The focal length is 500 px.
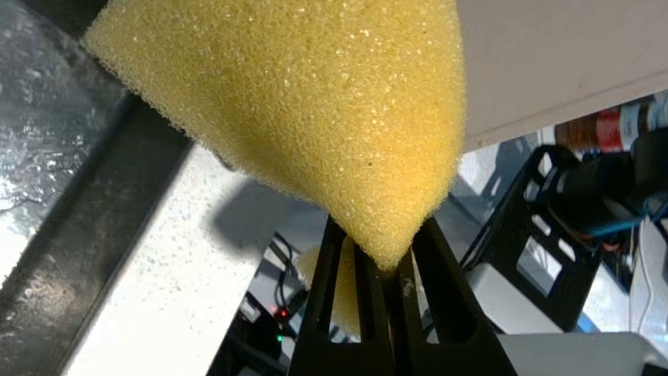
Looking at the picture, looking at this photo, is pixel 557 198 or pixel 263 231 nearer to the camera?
pixel 263 231

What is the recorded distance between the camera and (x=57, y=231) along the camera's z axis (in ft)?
1.653

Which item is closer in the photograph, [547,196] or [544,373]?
[544,373]

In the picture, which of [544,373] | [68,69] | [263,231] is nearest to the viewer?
[544,373]

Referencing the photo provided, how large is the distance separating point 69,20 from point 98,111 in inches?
3.82

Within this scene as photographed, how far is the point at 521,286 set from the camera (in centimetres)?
56.9

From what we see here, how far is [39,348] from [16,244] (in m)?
0.105

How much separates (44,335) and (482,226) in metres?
0.526

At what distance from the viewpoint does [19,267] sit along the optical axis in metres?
0.484

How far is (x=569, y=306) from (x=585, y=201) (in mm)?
130

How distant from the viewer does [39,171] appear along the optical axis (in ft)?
1.644

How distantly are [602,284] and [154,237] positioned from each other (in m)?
0.831

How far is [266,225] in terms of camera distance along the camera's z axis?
43.4cm

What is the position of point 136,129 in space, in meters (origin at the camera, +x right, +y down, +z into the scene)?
(-0.218, -0.064, 0.550)

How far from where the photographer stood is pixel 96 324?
1.097 ft

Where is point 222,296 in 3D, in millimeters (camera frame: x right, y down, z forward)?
(-90, 88, 398)

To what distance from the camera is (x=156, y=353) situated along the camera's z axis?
0.360 m

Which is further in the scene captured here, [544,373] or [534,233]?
[534,233]

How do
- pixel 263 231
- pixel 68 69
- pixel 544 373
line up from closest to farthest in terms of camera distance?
pixel 544 373
pixel 263 231
pixel 68 69

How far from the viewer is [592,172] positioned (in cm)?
57.0

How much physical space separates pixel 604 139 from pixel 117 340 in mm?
673

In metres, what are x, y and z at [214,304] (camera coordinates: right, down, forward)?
(-0.096, 0.093, 0.393)

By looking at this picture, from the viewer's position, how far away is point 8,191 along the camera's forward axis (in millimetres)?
484
